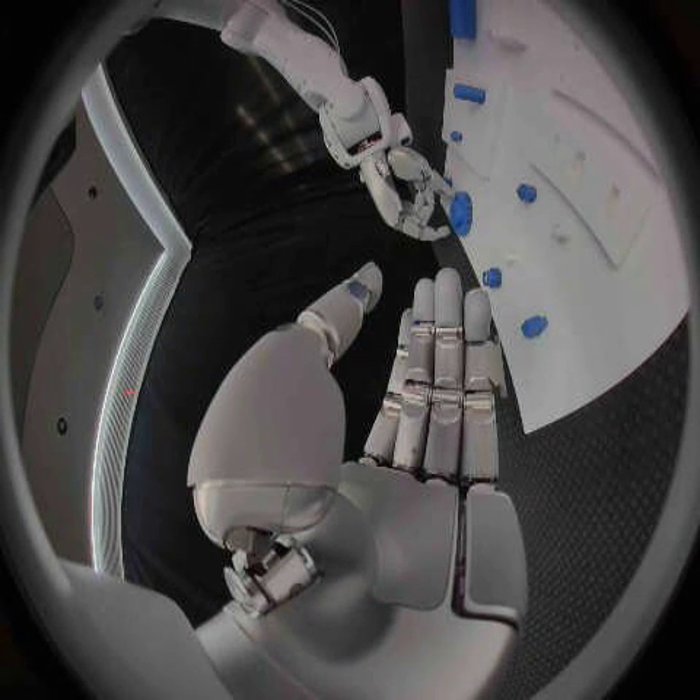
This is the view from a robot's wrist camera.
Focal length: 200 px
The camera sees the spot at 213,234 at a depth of 1487 millimetres.
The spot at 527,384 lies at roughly 169 millimetres from the camera.
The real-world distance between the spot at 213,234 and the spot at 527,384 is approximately 2195 millimetres.
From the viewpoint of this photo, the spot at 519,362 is 180 millimetres away.
